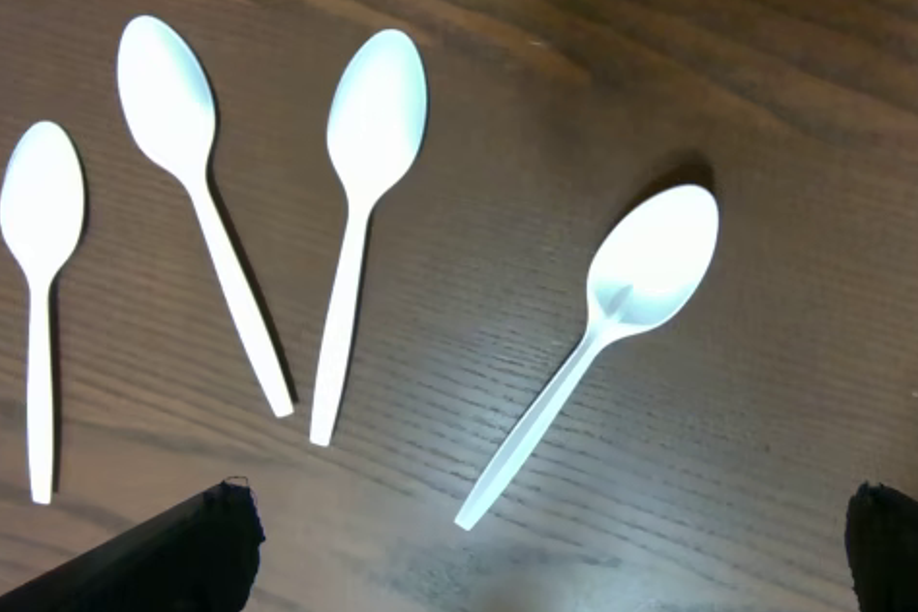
Operator: How far sideways must you move the gripper to be aligned with the white plastic spoon located at [653, 256], in mm? Leave out the unit. Use signs: + is right.
Robot: +39
Operator: How far away along the pointing direction is the white plastic spoon located at [653, 256] from the gripper fingertips, in mm? Leave out the unit.
Robot: 141
